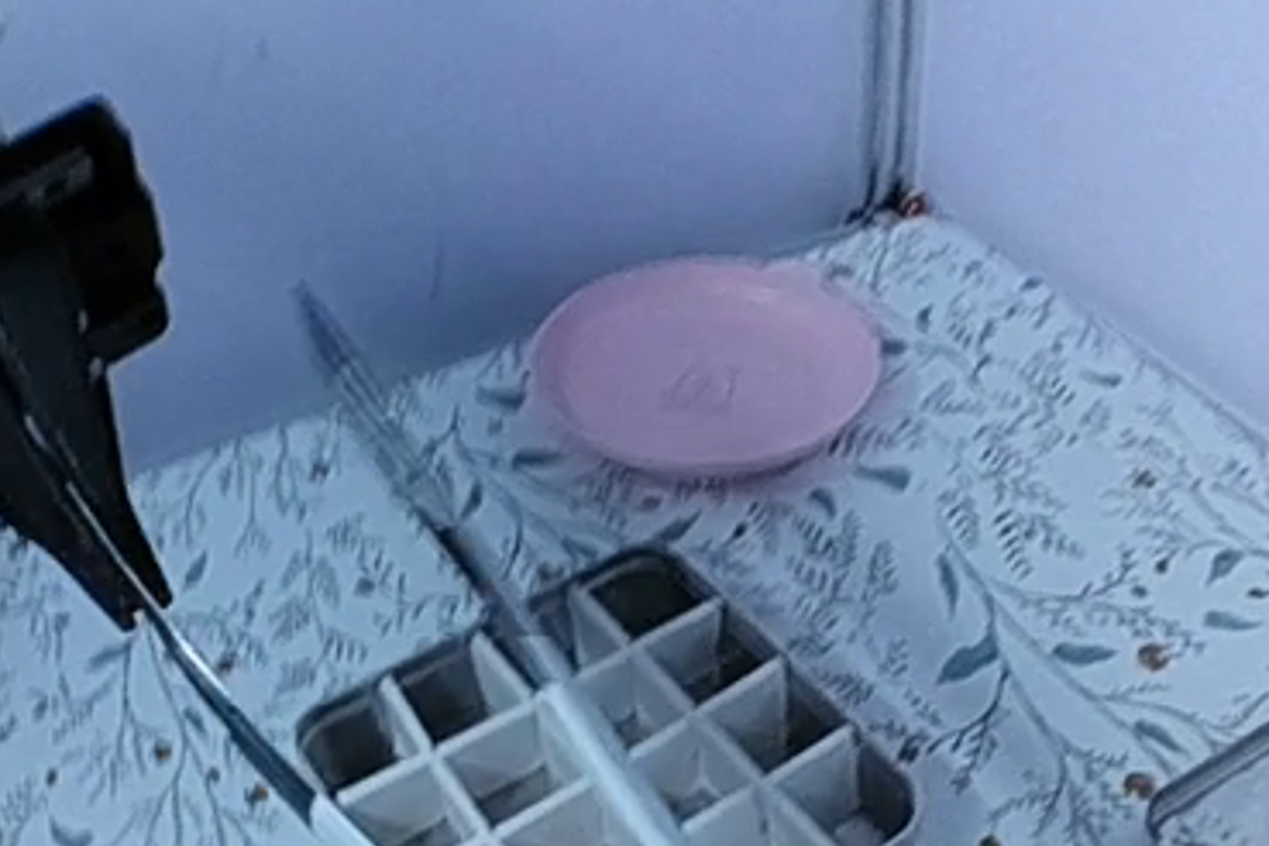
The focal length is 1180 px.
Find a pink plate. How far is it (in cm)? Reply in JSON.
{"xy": [679, 366], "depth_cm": 69.0}
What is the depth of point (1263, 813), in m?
0.43
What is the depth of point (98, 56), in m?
0.56
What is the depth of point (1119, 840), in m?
0.44
